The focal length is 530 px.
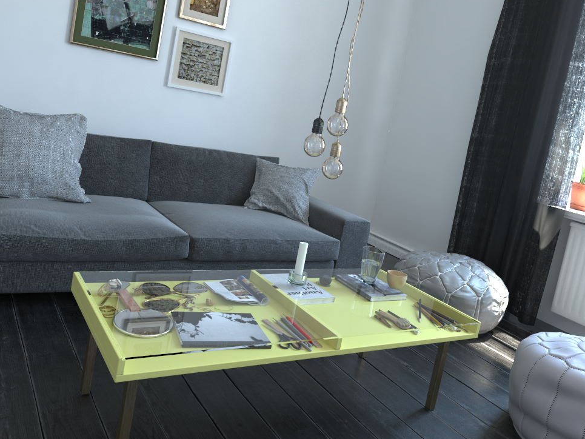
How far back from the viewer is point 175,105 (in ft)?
11.9

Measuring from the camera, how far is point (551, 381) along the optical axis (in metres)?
2.00

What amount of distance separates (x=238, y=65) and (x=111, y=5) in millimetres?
966

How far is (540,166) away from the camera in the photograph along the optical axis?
3404mm

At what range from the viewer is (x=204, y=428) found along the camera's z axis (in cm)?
184

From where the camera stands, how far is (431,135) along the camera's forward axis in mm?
4332

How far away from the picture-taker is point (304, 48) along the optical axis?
4.05 meters

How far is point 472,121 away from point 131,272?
9383 mm

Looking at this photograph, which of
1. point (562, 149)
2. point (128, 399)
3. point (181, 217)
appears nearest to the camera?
point (128, 399)

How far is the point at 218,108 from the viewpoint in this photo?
3818mm

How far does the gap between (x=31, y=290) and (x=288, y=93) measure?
2.42m

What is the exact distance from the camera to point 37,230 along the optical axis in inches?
91.3

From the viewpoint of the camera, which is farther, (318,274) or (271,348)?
(318,274)

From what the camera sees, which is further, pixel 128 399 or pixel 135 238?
pixel 135 238

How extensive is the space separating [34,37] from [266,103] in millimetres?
1642

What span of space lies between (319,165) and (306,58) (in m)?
0.89

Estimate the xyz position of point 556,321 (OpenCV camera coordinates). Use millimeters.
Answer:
(1718, 658, 3570)

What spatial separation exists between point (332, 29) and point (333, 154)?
262 cm

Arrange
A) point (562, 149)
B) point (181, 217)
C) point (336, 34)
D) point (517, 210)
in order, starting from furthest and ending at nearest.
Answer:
1. point (336, 34)
2. point (517, 210)
3. point (562, 149)
4. point (181, 217)

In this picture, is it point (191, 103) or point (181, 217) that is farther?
point (191, 103)

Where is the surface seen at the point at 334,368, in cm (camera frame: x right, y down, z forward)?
(18, 65, 242)

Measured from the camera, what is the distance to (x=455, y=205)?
4117 millimetres

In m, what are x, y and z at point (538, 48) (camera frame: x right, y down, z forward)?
(1.61, -1.12, 3.40)
